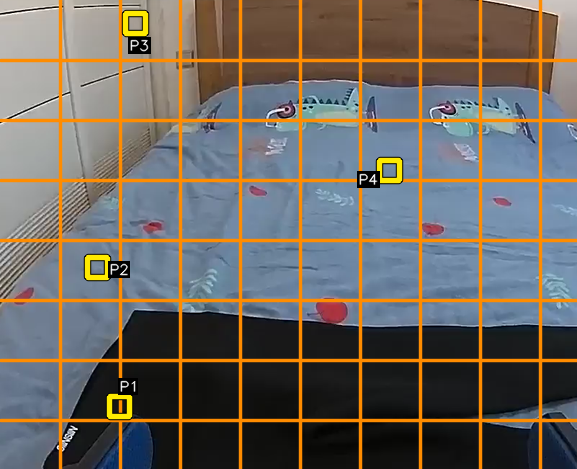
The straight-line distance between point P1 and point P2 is 0.363 metres.
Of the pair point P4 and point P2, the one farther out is point P4.
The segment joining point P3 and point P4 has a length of 1.465 metres.
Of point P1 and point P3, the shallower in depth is point P1.
